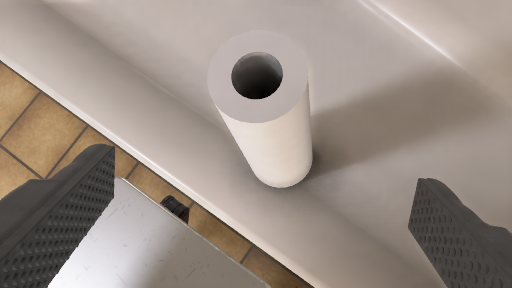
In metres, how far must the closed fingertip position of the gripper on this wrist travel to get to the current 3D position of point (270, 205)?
0.347

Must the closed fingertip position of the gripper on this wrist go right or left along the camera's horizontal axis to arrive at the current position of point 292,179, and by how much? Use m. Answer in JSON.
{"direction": "right", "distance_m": 0.036}

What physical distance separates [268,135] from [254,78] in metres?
0.057

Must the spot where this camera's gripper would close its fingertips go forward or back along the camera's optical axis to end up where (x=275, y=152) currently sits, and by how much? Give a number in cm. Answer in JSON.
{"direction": "forward", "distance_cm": 20.5}

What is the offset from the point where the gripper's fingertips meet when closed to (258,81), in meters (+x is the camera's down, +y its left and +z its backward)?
(-0.071, 0.002, -0.196)

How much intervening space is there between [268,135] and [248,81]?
2.17 inches

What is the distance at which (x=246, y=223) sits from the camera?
54.8cm

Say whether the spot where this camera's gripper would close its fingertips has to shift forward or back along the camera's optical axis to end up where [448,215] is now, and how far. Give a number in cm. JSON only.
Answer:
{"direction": "back", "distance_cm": 3.5}

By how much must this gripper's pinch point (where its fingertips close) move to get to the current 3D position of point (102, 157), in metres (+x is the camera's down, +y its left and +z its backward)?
(-0.014, 0.063, 0.021)

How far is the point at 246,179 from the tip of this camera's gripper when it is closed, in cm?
35.6

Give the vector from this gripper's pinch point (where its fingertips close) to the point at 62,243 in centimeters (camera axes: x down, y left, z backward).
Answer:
(1.2, 6.4, 5.8)

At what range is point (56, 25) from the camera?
2.161ft

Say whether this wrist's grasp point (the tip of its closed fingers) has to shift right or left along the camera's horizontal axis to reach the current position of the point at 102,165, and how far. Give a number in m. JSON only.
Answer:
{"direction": "left", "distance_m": 0.063}

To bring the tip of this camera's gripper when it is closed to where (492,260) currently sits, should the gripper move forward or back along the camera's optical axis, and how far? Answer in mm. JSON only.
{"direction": "back", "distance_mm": 67}

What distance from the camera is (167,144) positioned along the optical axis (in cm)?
58.8

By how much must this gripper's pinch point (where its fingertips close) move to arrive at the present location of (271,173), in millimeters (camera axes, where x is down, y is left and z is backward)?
(11, -12, -280)

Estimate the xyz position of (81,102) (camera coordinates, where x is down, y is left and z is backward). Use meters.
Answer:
(-0.054, 0.225, -0.620)

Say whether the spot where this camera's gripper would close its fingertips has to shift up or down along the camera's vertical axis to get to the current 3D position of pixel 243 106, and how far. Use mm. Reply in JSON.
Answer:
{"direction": "up", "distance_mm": 46}

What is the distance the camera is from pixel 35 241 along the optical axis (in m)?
0.131

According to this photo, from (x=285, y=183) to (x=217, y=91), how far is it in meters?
0.212
